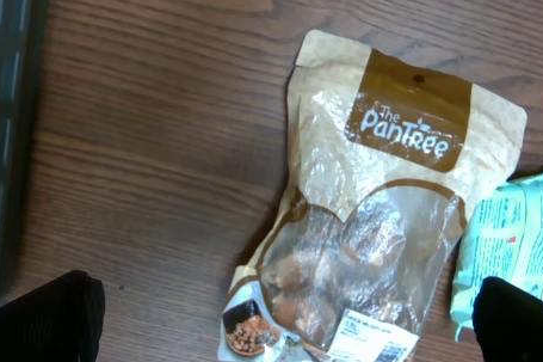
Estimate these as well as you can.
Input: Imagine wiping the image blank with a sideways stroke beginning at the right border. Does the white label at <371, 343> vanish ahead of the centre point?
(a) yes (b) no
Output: a
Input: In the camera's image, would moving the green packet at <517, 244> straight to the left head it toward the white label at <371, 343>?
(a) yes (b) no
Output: a
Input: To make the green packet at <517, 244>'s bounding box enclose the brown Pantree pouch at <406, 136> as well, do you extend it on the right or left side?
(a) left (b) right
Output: a
